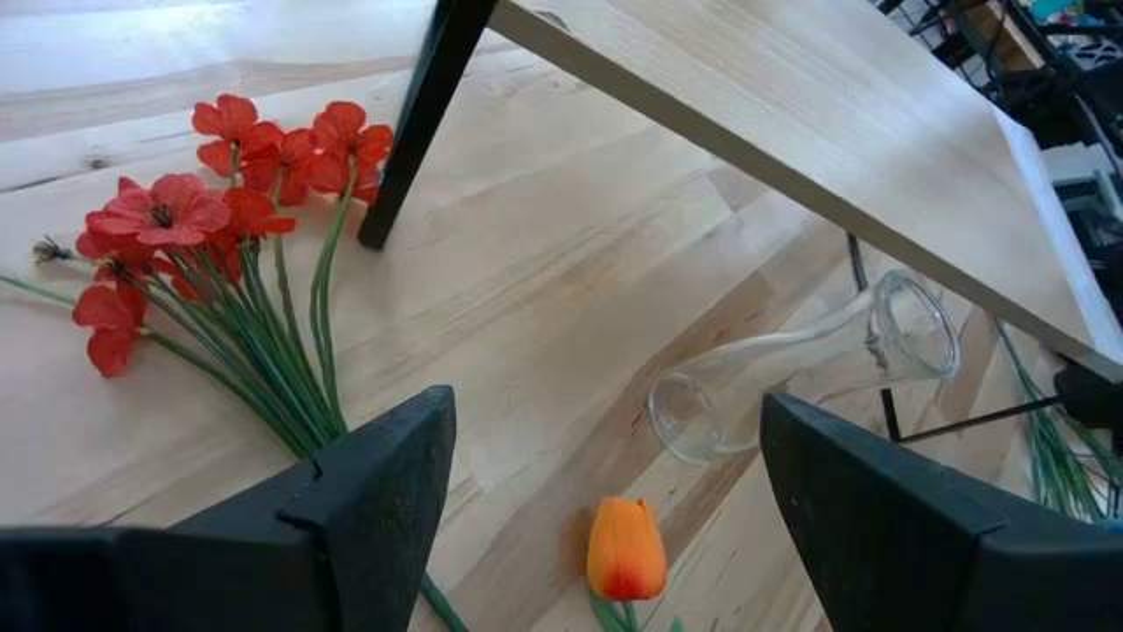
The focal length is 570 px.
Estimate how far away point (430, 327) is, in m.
0.28
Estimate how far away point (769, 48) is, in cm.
24.3
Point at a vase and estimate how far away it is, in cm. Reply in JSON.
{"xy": [883, 343], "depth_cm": 23.6}
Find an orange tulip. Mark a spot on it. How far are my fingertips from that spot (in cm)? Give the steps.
Where the fingertips would meet: pixel (618, 420), depth ≈ 11.0 cm
Orange tulip: pixel (625, 569), depth ≈ 24.6 cm
Ahead = object depth − fingertip depth = 24.6 − 11.0 = 13.6 cm
Right of the fingertips ≈ 1.6 cm
Down from the fingertips ≈ 8.9 cm
Total distance = √(ahead² + right² + down²) = √(13.6² + 1.6² + 8.9²) = 16.3 cm
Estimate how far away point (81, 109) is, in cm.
23.9
